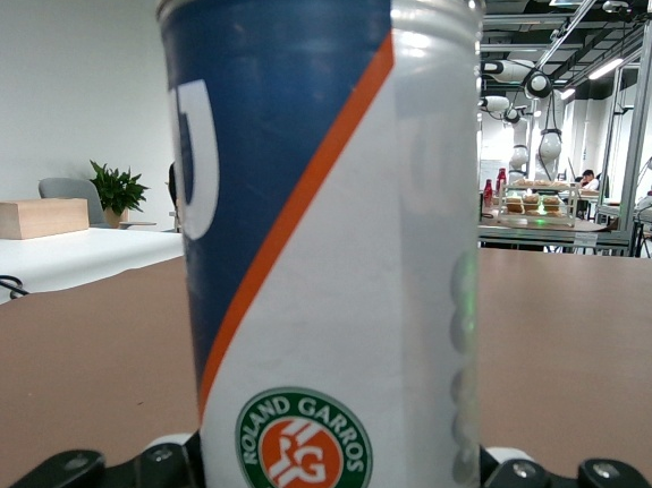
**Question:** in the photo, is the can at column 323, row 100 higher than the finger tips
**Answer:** Yes.

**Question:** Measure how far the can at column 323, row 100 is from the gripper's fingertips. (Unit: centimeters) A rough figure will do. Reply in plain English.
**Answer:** The separation between the fingertips and the can at column 323, row 100 measures 12 centimeters.

